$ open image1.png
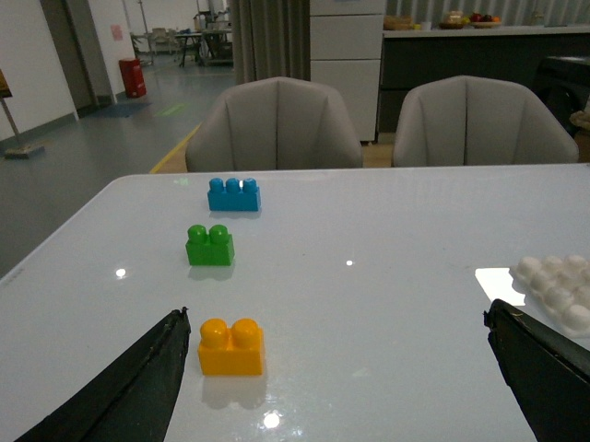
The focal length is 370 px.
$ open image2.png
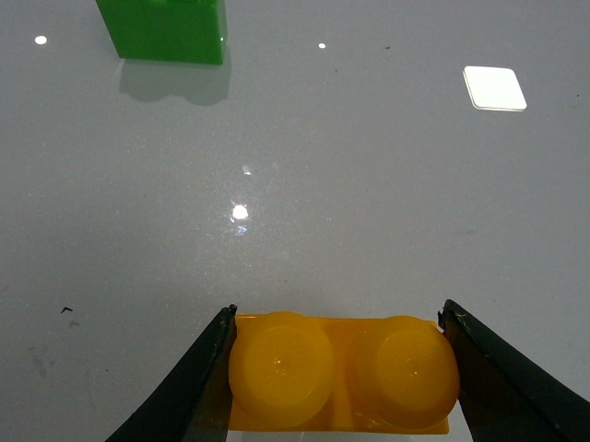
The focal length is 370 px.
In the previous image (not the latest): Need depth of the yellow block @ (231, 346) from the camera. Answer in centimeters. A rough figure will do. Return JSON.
{"answer_cm": 36}
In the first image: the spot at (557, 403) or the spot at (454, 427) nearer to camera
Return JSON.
{"answer": "spot at (557, 403)"}
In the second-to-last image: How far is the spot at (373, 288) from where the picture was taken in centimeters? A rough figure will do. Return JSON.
{"answer_cm": 49}
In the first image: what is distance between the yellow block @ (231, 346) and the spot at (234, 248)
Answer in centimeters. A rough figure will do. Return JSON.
{"answer_cm": 24}
